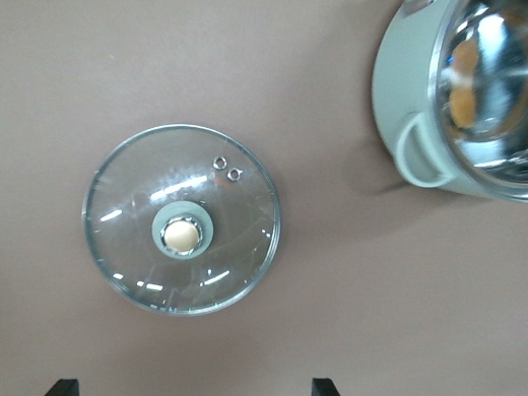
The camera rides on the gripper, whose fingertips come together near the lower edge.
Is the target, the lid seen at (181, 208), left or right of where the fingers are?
Left.

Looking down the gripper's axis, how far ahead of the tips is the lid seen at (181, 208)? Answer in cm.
29.8 centimetres.

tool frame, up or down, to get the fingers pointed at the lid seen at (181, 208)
Up.

